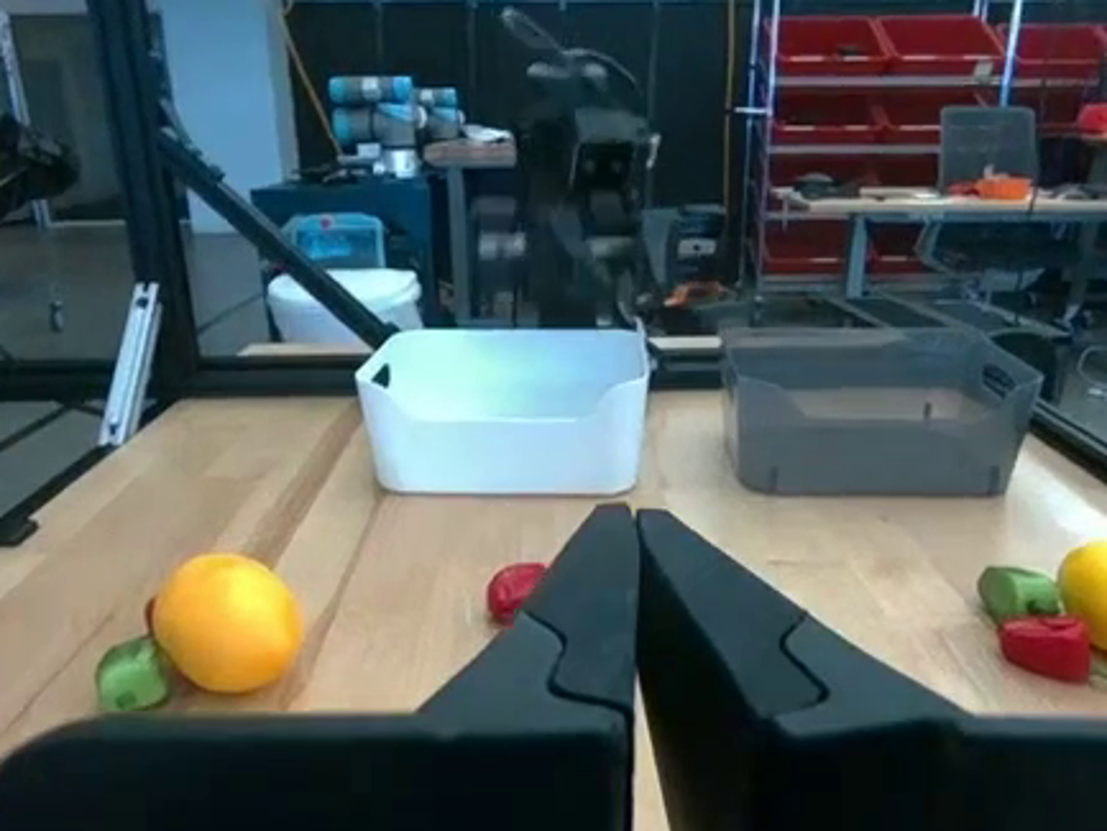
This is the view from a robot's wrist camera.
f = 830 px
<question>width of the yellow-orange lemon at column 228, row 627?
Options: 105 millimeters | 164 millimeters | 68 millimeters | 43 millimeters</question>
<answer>68 millimeters</answer>
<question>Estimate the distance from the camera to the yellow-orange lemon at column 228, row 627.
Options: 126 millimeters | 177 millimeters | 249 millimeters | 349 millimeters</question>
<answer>349 millimeters</answer>
